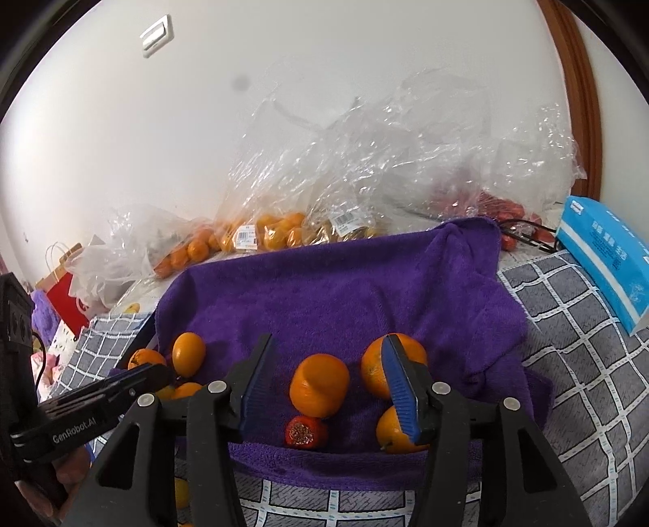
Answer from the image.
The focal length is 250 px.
farther from camera (pixel (419,129) vs the kumquat at (392,432)) = pixel (419,129)
farther from camera (the small red fruit at (305,432) vs pixel (510,147)) = pixel (510,147)
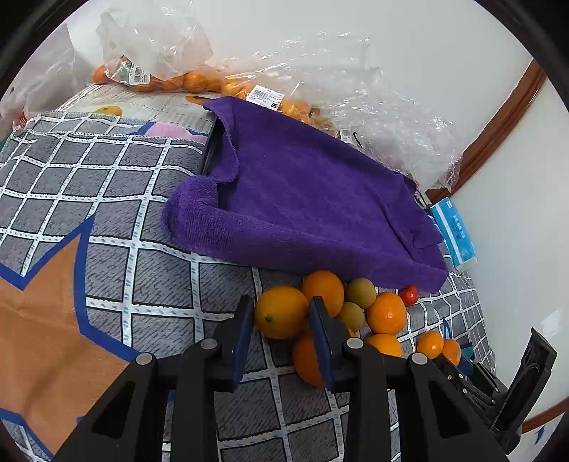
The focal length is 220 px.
farther from camera (the small red fruit at (409,294) vs pixel (255,67)) = pixel (255,67)
farther from camera (the round yellow-orange citrus fruit at (280,312) vs the purple terry towel at (302,203)) = purple terry towel
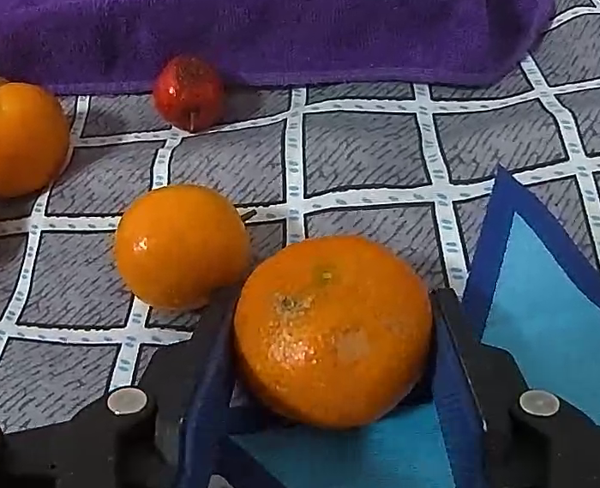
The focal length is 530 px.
farther from camera (pixel (507,85) vs the large dimpled orange at (334,328)) = pixel (507,85)
farther from camera (pixel (287,442) vs pixel (490,41)) = pixel (490,41)
